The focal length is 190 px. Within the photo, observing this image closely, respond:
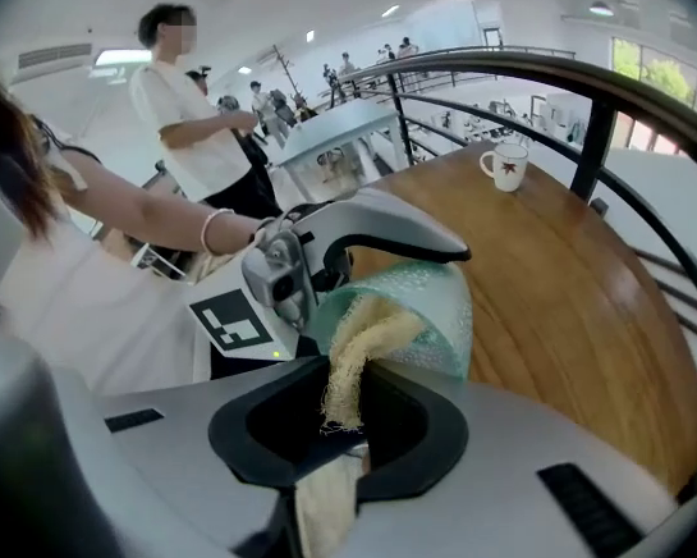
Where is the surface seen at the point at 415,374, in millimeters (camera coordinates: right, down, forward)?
(30, 43, 81)

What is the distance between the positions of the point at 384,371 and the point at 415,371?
0.014 m

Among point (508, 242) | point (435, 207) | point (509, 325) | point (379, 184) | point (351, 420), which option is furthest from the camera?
point (379, 184)

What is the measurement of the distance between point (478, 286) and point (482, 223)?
15.0 centimetres

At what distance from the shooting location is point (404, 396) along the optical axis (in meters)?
0.067

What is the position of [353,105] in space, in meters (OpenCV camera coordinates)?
(0.049, -1.478, 1.282)

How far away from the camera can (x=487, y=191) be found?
0.379m

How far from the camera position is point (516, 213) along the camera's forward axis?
12.79 inches

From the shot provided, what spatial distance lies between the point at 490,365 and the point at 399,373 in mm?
247

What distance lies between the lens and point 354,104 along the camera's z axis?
4.280ft

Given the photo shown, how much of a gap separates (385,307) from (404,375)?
38 millimetres

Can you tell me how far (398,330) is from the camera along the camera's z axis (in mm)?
99

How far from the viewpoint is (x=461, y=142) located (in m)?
0.733

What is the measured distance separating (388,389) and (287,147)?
1.455 m

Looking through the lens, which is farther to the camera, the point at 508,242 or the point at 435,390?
the point at 508,242

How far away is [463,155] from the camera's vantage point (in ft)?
1.550

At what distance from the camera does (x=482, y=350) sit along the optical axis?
0.247 m

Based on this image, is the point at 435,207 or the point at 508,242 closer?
the point at 508,242

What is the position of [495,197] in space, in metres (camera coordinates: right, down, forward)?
(0.345, -0.182, 0.363)

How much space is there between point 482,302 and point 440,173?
1.276 feet

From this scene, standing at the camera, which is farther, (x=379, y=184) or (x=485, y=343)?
(x=379, y=184)

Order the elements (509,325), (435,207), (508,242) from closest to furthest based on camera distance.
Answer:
1. (509,325)
2. (508,242)
3. (435,207)

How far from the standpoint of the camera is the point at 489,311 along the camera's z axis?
268 millimetres
